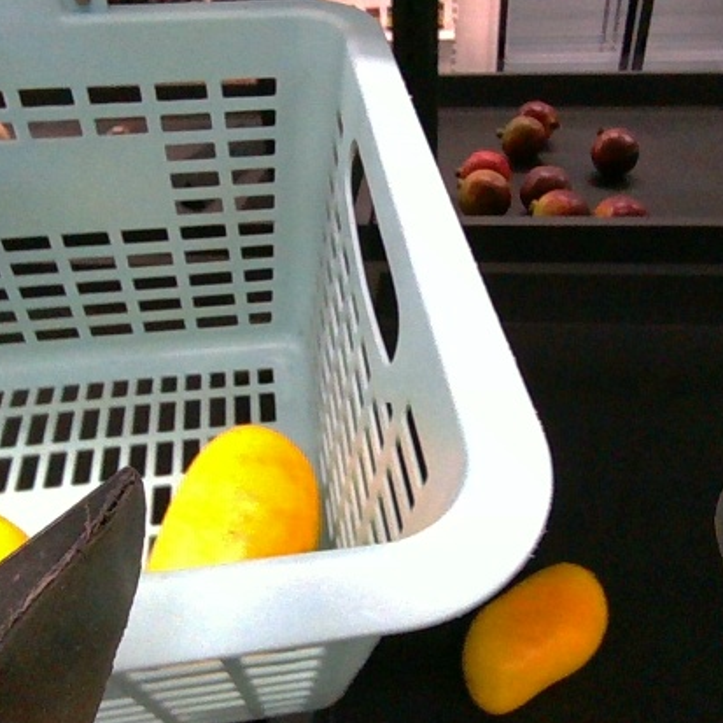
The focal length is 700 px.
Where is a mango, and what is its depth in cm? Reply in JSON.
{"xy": [240, 498], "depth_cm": 25.6}
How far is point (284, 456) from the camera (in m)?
0.281
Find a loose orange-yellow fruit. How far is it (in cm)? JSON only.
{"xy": [534, 638], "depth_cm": 39.3}
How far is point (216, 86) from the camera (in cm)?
30.4
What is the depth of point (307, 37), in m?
0.297
